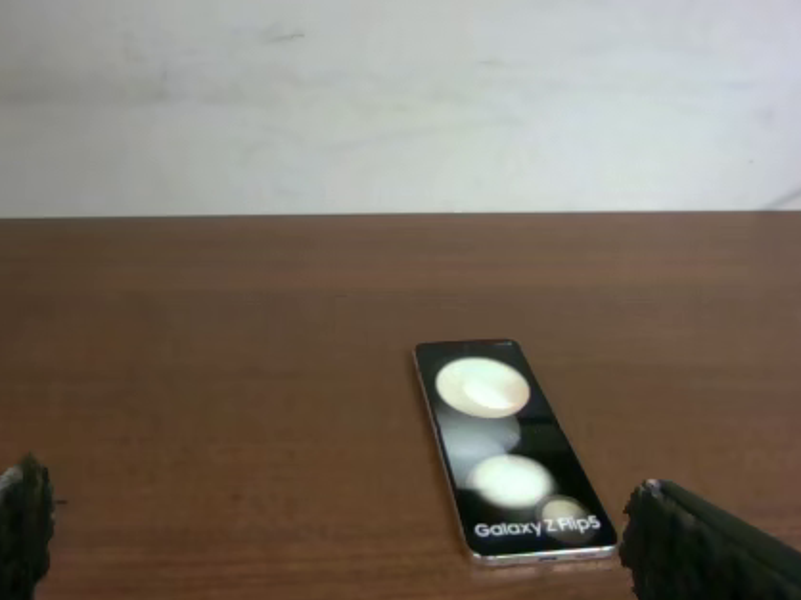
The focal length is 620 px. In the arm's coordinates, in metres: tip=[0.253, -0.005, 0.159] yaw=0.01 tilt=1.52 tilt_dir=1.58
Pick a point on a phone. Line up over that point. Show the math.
Phone: pixel (512, 449)
Going straight down, the gripper lands: below the image
Error right in the image ≈ 0.084 m
Error up in the image ≈ 0.186 m
Image right, in the arm's axes = (cos(yaw), sin(yaw)) = (cos(0.01), sin(0.01)) = (1.000, 0.010)
Image up, in the arm's axes = (-sin(yaw), cos(yaw)) = (-0.010, 1.000)
Move = error right × image right + error up × image up = 0.084 × (1.000, 0.010) + 0.186 × (-0.010, 1.000) = (0.082, 0.187) m
Target = tip + move = (0.253, -0.005) + (0.082, 0.187) = (0.335, 0.182) m
Length of the move = √(0.082² + 0.187²) = 0.204 m
Lined up before the move (within 0.02 m)? 0.204 ≥ 0.02, so no
